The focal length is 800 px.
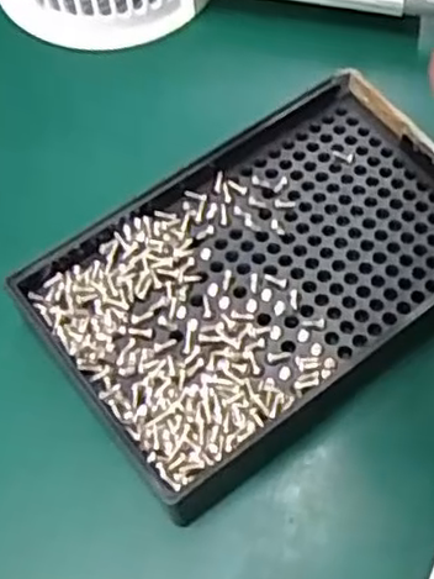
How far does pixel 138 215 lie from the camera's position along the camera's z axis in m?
0.26

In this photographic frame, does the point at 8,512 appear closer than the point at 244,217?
No

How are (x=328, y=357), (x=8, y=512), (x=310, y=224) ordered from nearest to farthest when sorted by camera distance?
(x=328, y=357) < (x=310, y=224) < (x=8, y=512)

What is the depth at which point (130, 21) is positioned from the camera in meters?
0.32

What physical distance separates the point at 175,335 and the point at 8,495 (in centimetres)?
39.4

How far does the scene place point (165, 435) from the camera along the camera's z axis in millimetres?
227

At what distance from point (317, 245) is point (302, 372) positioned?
45 mm

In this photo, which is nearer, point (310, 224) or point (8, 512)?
point (310, 224)

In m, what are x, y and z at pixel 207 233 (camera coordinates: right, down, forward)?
(-0.003, -0.018, 0.261)

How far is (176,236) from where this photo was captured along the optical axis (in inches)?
10.26

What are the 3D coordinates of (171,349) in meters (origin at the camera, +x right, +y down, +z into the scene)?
(-0.013, 0.018, 0.241)

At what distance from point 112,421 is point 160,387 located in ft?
0.06

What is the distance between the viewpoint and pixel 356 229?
0.26m

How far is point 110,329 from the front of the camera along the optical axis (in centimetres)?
24.6

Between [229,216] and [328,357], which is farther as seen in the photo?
[229,216]

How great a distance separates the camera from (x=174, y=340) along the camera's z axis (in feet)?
0.80

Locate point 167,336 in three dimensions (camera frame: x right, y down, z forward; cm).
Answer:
(-1.5, 1.4, 24.5)

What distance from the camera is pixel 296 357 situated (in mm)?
237

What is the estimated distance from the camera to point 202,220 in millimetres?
264

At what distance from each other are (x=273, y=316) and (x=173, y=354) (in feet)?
0.11

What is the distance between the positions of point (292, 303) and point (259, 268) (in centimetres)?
1.6

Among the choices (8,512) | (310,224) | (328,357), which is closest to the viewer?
(328,357)

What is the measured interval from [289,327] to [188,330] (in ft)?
0.10
